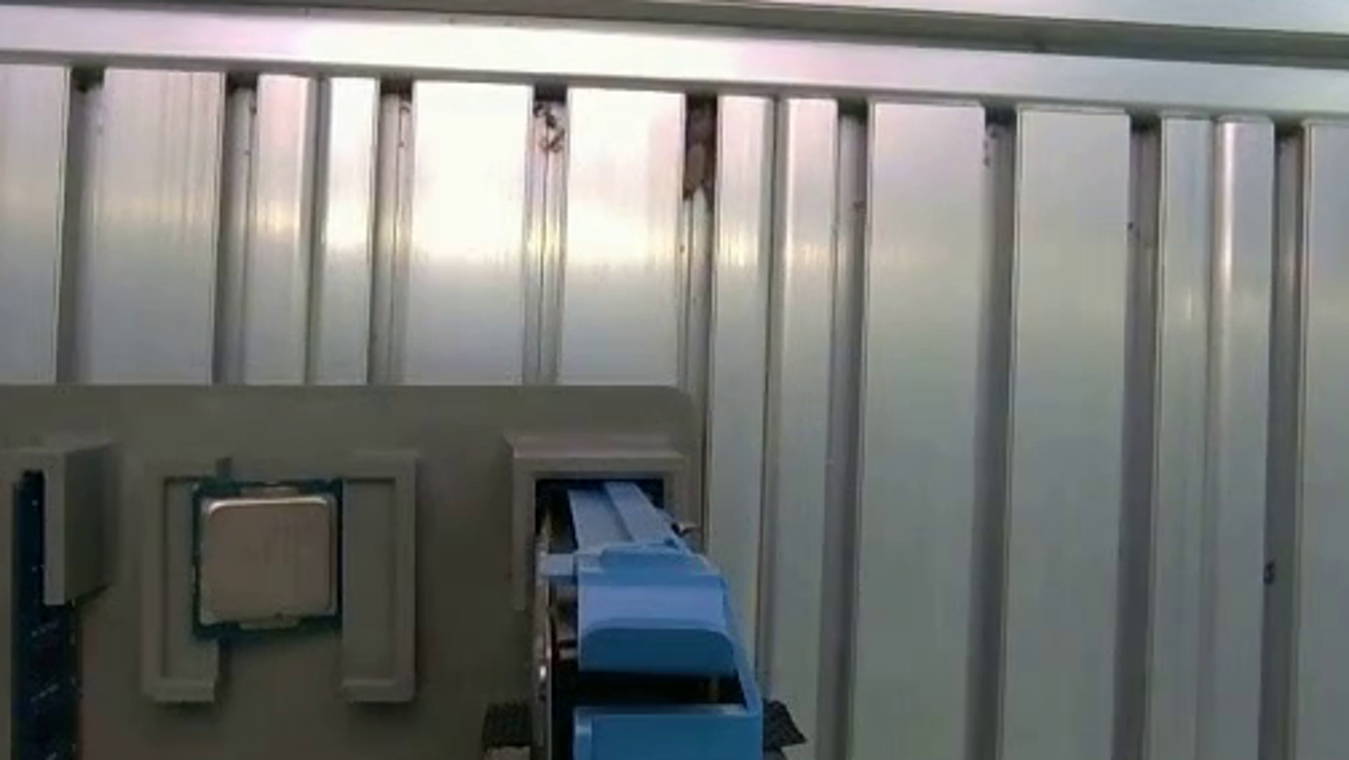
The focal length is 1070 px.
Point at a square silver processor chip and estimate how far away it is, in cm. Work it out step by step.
Location: (266, 544)
Endpoints: (199, 557), (335, 557)
Size in the image = 335 - 199 = 136 px
True size ≈ 3.2 cm
Depth = focal length · true size / size in the image = 1070 · 3.2 / 136 = 25.2 cm
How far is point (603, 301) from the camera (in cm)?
27.8
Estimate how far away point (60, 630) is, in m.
0.252
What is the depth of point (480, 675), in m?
0.262
